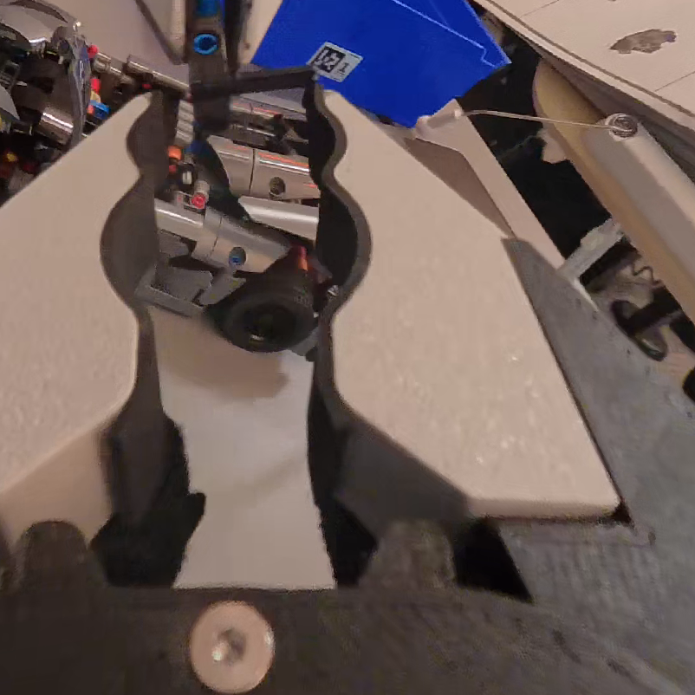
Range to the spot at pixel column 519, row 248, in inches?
about 3.8 inches
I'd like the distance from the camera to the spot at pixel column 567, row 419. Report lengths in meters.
about 0.078 meters
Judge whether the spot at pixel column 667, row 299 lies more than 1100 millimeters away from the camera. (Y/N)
Y
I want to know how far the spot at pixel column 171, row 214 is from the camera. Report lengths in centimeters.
about 28.1 centimeters
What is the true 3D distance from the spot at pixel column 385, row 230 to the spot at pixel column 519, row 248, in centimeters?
about 1.8 centimeters
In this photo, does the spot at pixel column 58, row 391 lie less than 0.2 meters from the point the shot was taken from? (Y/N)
Y
